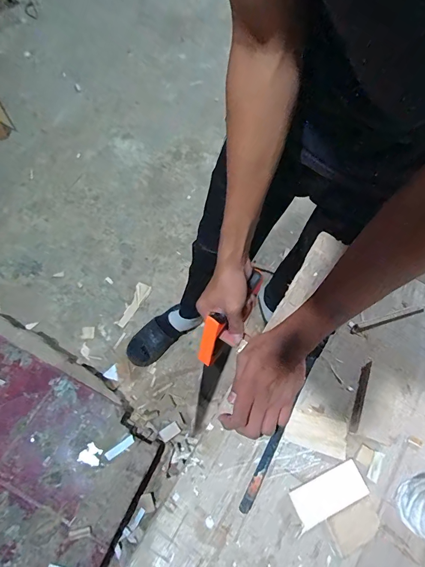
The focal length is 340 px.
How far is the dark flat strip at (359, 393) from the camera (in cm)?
49.7
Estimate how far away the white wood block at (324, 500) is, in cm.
43.7
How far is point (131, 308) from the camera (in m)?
1.26
